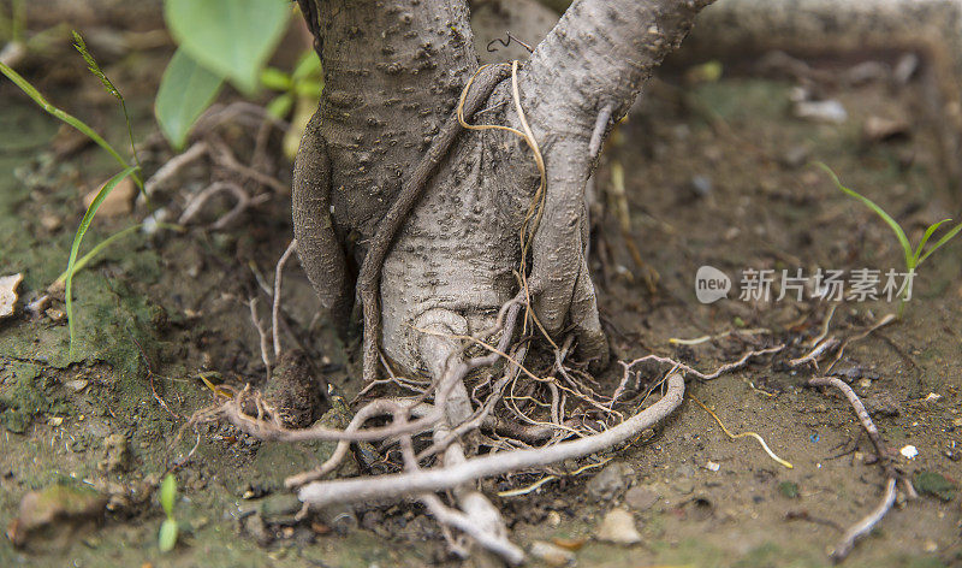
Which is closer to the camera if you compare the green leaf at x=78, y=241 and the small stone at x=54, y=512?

The small stone.

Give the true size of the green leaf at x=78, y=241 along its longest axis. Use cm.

8.5cm.

